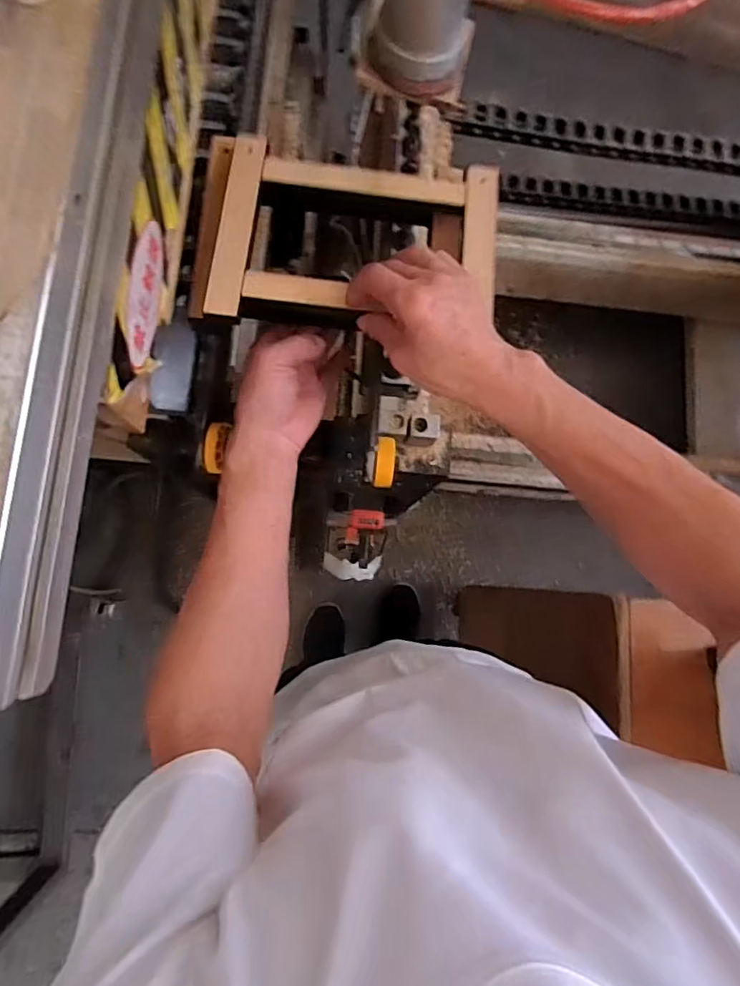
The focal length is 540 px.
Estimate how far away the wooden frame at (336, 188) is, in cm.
48.0
